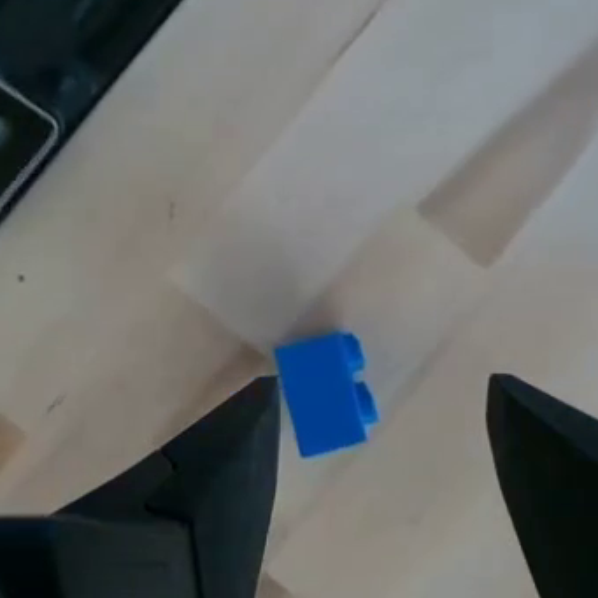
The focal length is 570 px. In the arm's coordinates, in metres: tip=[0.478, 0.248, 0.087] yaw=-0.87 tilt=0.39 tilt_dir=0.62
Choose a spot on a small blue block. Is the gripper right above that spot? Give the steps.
Small blue block: pixel (330, 402)
Where the gripper would land: (363, 372)
Offset right in the picture ≈ -0.009 m
Offset up in the picture ≈ -0.008 m
Picture right, in the arm's axes = (cos(yaw), sin(yaw)) = (cos(-0.87), sin(-0.87)) = (0.645, -0.764)
Picture up, in the arm's axes = (-sin(yaw), cos(yaw)) = (0.764, 0.645)
Move = offset right × picture right + offset up × picture up = -0.009 × (0.645, -0.764) + (-0.008) × (0.764, 0.645) = (-0.012, 0.002) m
New position = tip + move = (0.478, 0.248) + (-0.012, 0.002) = (0.466, 0.250) m
Distance to move = √((-0.012)² + 0.002²) = 0.012 m
Lined up (within 0.02 m)? 0.012 < 0.02, so yes
